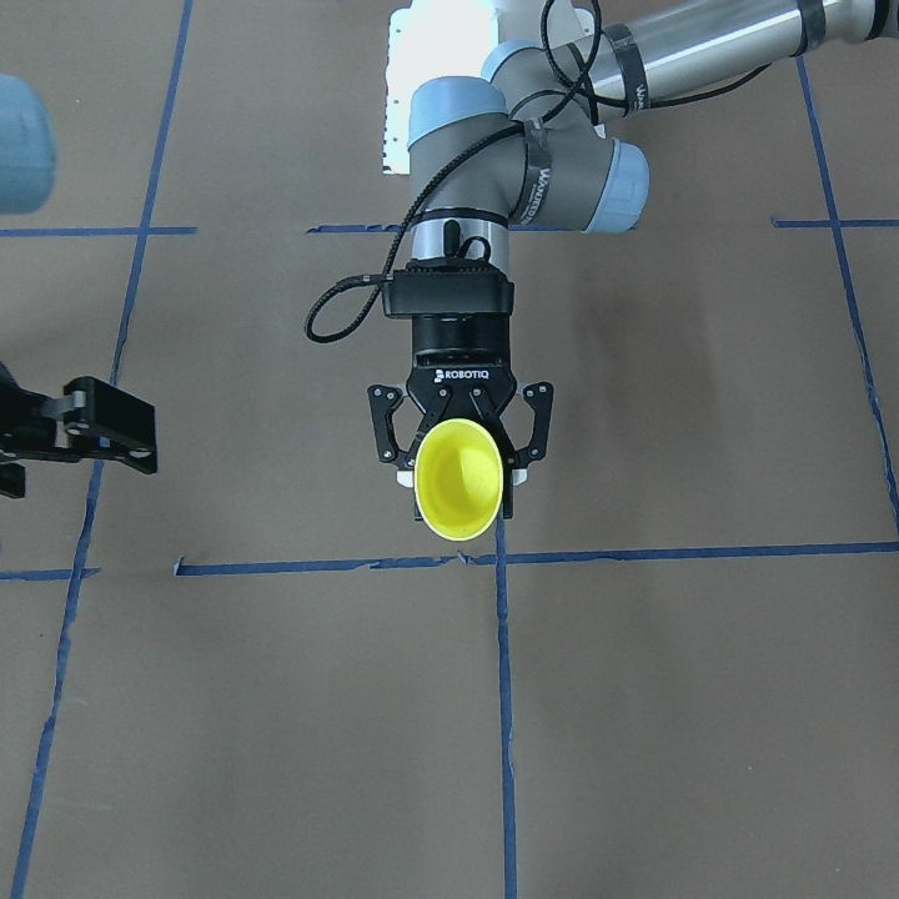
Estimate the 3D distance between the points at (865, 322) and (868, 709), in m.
0.426
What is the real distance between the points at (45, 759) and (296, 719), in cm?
21.5
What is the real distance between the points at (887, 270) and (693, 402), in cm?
29.7
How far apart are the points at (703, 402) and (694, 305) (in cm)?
12.3
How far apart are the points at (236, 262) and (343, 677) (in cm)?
48.3
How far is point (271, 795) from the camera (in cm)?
74.3
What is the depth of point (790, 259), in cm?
100.0
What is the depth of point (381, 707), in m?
0.775
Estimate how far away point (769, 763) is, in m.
0.769
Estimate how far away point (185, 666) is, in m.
0.781
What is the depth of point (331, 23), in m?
1.118
